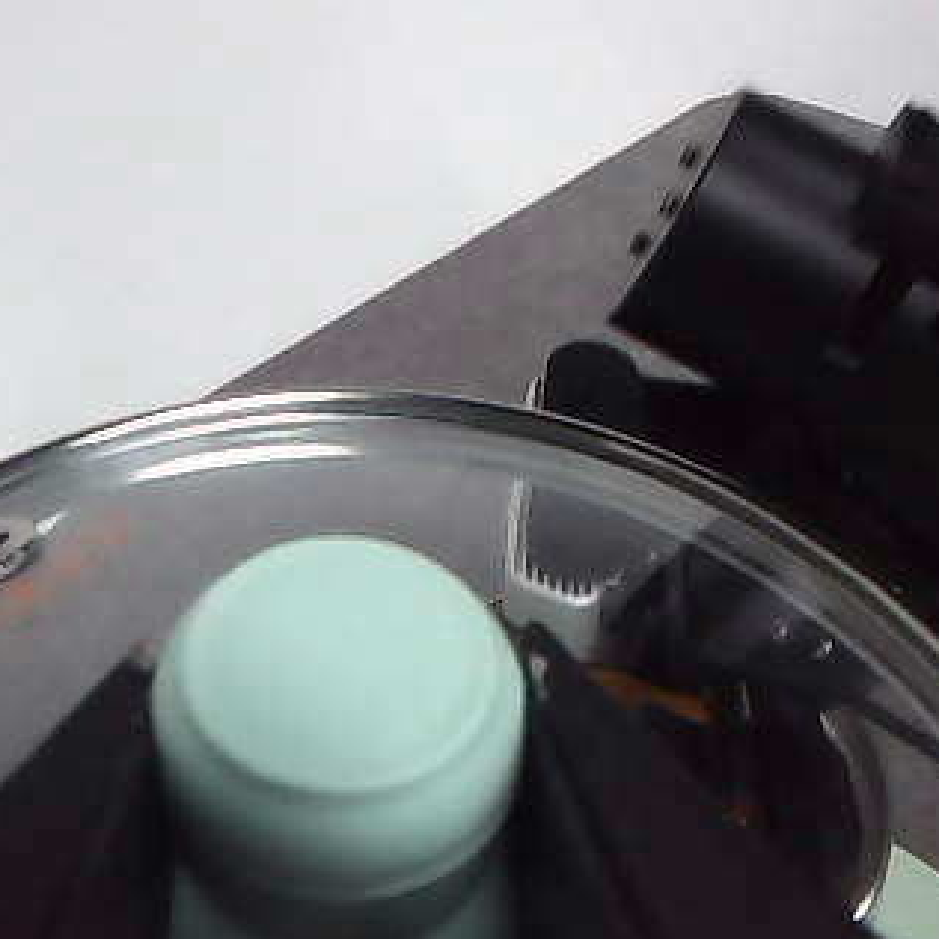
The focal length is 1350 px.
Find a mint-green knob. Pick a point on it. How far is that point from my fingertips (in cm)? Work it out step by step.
Where the fingertips would meet: pixel (351, 678), depth ≈ 12.3 cm
Mint-green knob: pixel (334, 687), depth ≈ 10.2 cm
Forward = object depth - fingertip depth = 10.2 - 12.3 = -2.1 cm
Right of the fingertips ≈ -0.1 cm
Down from the fingertips ≈ -0.4 cm
Total distance = √(forward² + right² + down²) = √((-2.1)² + (-0.1)² + (-0.4)²) = 2.1 cm
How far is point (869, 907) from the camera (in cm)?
15.2
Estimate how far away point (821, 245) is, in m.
0.280
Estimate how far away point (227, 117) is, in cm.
75.0
